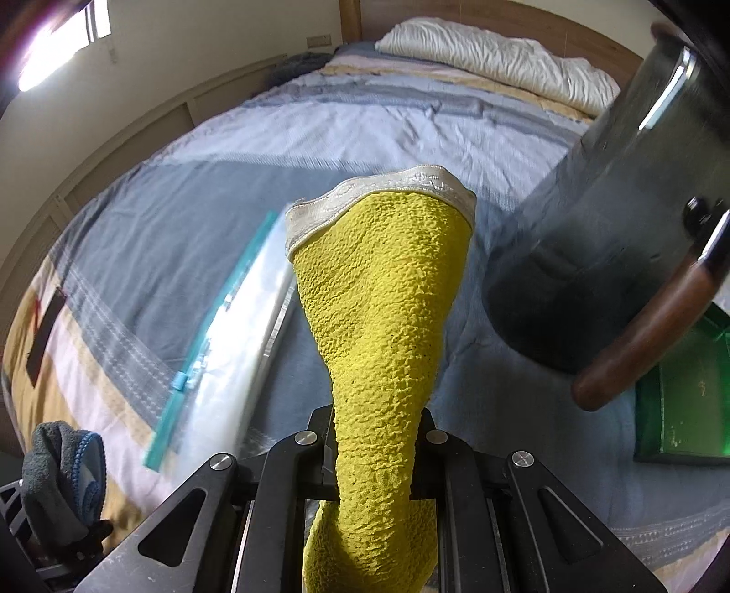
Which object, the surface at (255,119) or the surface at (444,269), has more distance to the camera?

the surface at (255,119)

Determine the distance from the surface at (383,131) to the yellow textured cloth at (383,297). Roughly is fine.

~17 inches

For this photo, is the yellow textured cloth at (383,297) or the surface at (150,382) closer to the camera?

the yellow textured cloth at (383,297)

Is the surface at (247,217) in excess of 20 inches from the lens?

no

